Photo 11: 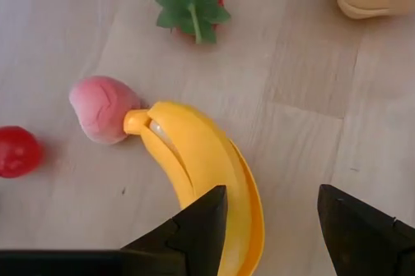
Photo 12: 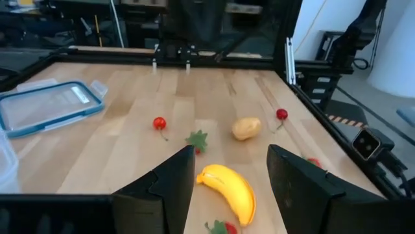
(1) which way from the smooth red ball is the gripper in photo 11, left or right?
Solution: right
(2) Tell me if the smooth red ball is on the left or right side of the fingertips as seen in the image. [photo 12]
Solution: right
